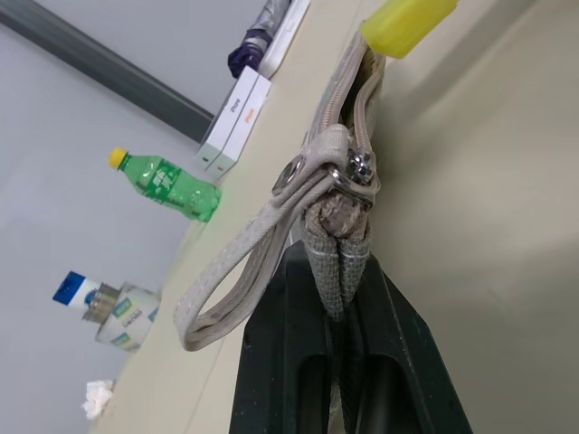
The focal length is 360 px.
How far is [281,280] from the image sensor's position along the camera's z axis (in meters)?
0.073

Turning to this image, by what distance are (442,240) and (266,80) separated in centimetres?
52.6

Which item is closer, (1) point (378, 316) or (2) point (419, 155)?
(1) point (378, 316)

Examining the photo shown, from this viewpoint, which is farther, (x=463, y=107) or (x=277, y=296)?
(x=463, y=107)

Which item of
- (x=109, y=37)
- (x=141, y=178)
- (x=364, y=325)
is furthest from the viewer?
(x=109, y=37)

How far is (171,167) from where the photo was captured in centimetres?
47.8

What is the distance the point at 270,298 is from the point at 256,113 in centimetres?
51.8

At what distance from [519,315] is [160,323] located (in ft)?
1.465

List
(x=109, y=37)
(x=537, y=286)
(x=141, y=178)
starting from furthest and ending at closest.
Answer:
(x=109, y=37)
(x=141, y=178)
(x=537, y=286)

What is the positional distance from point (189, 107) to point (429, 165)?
82.1cm

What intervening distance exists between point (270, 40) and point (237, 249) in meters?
0.626

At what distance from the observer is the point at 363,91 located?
3.96 inches

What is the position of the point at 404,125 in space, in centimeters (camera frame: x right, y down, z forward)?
(5.6, -4.7, 17.8)

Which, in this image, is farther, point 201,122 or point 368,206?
point 201,122

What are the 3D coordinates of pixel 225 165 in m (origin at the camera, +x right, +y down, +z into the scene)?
(-0.099, -0.081, 0.541)

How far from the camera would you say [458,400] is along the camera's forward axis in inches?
2.25

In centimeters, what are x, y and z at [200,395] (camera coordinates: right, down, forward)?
(-6.2, 12.1, 24.2)

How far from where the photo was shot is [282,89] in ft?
1.642

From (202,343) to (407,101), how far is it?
160 millimetres

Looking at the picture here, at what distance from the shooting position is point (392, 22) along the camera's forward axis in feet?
0.390

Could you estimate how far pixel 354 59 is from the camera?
10.7 cm

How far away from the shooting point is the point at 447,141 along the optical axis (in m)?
0.145

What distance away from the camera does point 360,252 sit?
0.218ft
